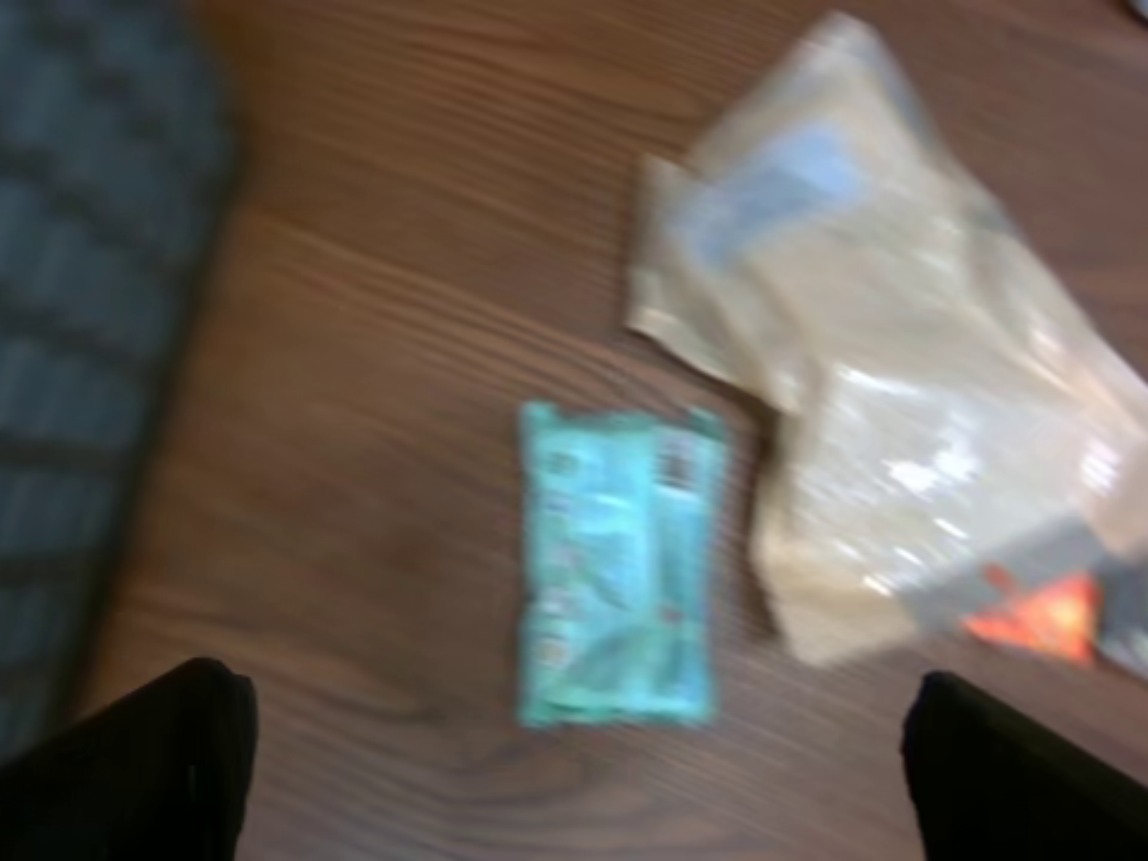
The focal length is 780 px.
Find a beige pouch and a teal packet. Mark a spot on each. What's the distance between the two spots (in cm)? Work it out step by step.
Beige pouch: pixel (986, 465), depth ≈ 27.0 cm
Teal packet: pixel (625, 469), depth ≈ 30.2 cm
Difference across the image ≈ 12.4 cm
Depth difference = 30.2 − 27.0 = 3.2 cm
Straight-line distance = √(difference across the image² + depth difference²) = √(12.4² + 3.2²) = 12.8 cm
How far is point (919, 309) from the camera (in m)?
0.281
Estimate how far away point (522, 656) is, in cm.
31.5
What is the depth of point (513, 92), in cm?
34.9
